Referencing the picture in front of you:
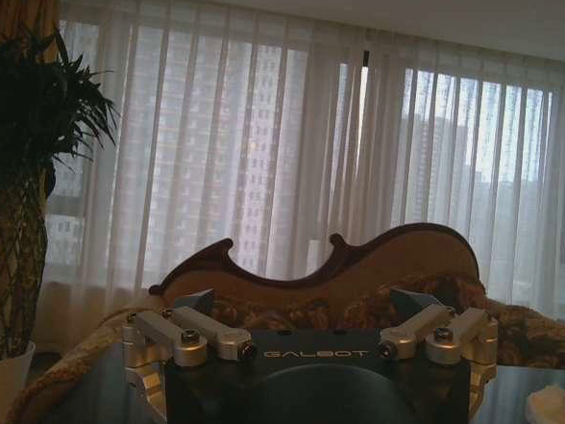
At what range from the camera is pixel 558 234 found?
2.772m

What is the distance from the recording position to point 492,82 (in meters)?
2.714

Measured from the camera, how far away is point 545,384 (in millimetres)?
642

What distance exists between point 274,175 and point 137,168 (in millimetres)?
867

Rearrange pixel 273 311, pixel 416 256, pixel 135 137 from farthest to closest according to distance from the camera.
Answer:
1. pixel 135 137
2. pixel 416 256
3. pixel 273 311

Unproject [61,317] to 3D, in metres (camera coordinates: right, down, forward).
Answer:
(-1.377, 0.658, 2.345)

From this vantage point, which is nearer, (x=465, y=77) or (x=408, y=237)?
(x=408, y=237)

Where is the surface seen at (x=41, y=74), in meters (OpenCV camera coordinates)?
(-0.979, -0.559, 1.526)

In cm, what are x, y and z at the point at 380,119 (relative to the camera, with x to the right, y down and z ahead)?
(67.7, -64.1, 261.7)

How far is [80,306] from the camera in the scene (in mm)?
2355

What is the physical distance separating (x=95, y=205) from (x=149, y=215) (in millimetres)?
338

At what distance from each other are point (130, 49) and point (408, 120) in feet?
6.277

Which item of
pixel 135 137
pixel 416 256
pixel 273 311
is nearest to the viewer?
pixel 273 311

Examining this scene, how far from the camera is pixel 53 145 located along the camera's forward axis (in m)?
1.671

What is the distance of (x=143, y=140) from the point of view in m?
2.391

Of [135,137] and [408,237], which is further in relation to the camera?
[135,137]

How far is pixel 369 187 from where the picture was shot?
8.515 ft

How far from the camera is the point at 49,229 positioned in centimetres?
233.5

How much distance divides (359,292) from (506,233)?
1.563 meters

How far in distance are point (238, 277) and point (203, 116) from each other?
3.760 ft

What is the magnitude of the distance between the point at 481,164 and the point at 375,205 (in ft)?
2.801

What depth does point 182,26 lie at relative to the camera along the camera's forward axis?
7.943 ft

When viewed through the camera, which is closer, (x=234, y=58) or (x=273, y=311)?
(x=273, y=311)
